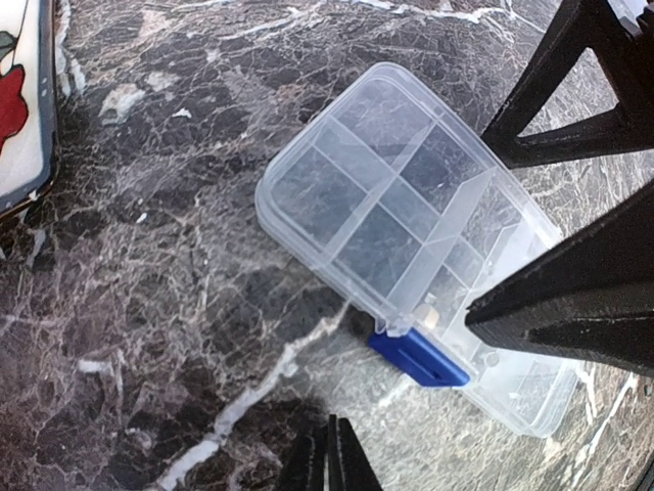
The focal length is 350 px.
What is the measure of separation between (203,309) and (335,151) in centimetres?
6.3

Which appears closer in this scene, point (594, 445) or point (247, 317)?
point (247, 317)

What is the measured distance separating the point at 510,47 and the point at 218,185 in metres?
0.17

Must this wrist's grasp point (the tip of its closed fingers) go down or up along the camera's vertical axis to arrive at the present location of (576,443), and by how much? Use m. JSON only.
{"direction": "down", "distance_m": 0.045}

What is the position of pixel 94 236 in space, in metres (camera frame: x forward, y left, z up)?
(0.088, 0.065, 0.003)

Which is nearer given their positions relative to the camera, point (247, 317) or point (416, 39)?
point (247, 317)

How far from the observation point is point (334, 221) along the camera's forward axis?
0.348 ft

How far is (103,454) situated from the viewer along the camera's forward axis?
0.08 m

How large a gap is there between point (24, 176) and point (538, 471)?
8.66 inches

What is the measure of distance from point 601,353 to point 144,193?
0.13 meters

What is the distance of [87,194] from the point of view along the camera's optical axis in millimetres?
89

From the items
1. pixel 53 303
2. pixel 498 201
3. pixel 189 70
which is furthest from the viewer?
pixel 498 201

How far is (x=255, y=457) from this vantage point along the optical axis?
0.296 feet

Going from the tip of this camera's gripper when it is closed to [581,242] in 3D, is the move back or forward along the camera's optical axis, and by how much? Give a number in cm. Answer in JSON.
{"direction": "back", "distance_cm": 4.2}

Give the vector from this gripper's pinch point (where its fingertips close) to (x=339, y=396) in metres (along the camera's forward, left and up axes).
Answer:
(0.007, -0.004, 0.009)

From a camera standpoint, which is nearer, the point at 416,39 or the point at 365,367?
the point at 365,367

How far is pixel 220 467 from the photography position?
0.09 meters

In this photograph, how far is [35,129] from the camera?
0.07 meters

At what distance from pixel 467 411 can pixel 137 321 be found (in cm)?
11.4

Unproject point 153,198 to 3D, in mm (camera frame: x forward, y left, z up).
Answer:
(94, 48, 14)

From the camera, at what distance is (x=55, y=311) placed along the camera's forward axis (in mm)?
81

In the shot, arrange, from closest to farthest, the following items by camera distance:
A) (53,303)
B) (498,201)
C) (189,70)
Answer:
(53,303) → (189,70) → (498,201)

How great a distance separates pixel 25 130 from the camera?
0.07 metres

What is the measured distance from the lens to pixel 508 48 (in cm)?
14.9

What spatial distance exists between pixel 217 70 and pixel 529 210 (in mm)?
133

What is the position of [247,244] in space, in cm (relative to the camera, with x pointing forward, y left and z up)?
(10.0, 2.0, 0.1)

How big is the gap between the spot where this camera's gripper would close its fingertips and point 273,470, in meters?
0.02
